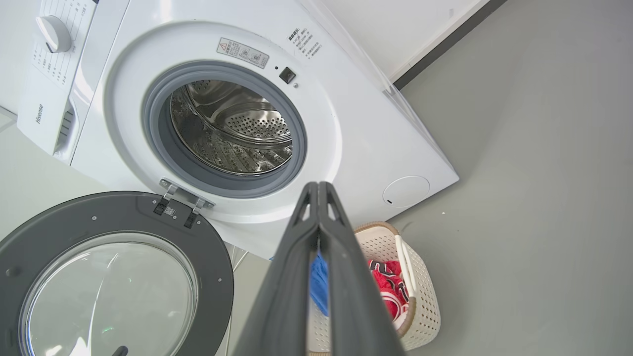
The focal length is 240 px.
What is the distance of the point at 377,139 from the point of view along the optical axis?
50.2 centimetres

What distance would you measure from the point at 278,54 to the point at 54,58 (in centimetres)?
39.6

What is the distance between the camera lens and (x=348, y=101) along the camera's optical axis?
44.5cm

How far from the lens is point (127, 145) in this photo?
1.763ft

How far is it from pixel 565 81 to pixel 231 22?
2.374ft

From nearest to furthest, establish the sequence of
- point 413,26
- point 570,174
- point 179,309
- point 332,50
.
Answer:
point 332,50 < point 570,174 < point 179,309 < point 413,26

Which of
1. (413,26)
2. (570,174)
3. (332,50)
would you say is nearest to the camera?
(332,50)

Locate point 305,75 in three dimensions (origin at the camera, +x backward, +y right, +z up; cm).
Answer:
(-42.9, -1.5, 17.6)

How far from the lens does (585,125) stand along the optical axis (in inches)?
18.37

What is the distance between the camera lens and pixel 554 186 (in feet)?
1.498

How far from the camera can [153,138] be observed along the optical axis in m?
0.526

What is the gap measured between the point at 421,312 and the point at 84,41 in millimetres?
721

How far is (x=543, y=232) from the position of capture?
1.427 ft

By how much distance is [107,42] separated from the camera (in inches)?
15.17

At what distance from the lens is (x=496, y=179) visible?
0.549 meters

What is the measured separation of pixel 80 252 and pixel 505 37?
4.075ft

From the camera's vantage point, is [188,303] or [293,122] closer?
[293,122]

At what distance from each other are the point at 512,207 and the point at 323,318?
48.7cm

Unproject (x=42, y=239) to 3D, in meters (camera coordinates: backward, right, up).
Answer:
(-0.438, -0.506, -0.118)

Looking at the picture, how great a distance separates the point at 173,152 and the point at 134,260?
24.9 centimetres

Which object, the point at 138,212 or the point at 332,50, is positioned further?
the point at 138,212

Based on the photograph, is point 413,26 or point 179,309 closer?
point 179,309

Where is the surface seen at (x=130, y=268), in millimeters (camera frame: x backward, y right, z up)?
(-507, -383, -194)
